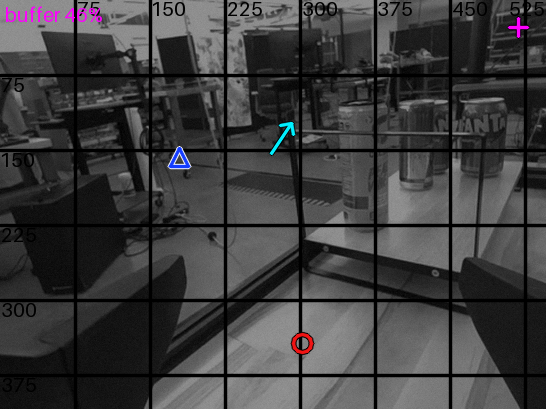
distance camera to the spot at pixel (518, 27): 3.58 m
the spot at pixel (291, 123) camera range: 5.51 m
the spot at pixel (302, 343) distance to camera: 0.34 m
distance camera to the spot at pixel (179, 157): 4.97 m
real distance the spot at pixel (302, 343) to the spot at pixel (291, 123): 5.35 m
